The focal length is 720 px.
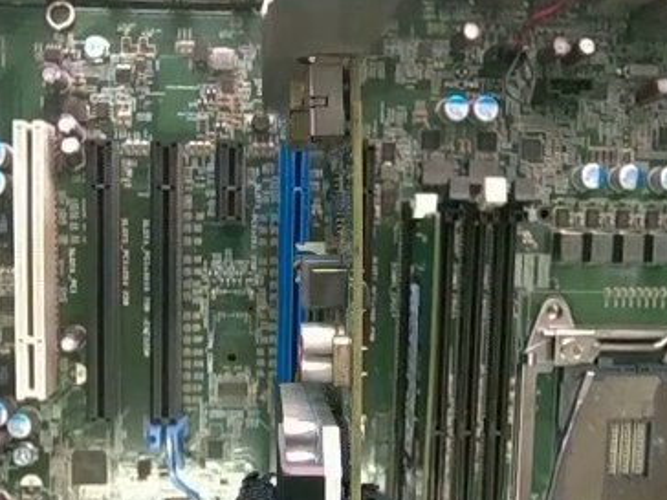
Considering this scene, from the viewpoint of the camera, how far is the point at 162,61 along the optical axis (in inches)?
9.06

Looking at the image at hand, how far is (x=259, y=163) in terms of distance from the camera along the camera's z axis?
0.769ft

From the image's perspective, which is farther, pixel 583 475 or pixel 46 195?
pixel 583 475

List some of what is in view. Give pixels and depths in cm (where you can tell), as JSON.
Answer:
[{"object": "thin dark gpu card", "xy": [310, 469]}, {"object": "green motherboard", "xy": [226, 334], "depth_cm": 23.5}]

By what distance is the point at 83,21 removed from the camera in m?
0.227

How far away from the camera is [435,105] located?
9.46 inches

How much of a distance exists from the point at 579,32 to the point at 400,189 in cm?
7.8

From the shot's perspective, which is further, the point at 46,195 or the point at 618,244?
the point at 618,244

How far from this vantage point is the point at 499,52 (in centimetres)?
22.7

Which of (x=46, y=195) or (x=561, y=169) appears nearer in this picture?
(x=46, y=195)

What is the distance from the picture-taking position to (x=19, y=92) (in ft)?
0.737

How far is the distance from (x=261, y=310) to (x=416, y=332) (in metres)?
0.051

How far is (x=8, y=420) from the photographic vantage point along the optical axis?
8.72 inches

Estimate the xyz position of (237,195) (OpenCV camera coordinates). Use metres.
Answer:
(-0.030, -0.017, 0.225)

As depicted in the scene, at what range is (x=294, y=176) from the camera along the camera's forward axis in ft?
0.748

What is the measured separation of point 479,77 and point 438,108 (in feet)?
0.056

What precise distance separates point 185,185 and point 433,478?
12.8 cm

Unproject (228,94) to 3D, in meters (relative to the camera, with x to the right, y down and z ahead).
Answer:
(-0.034, -0.050, 0.233)
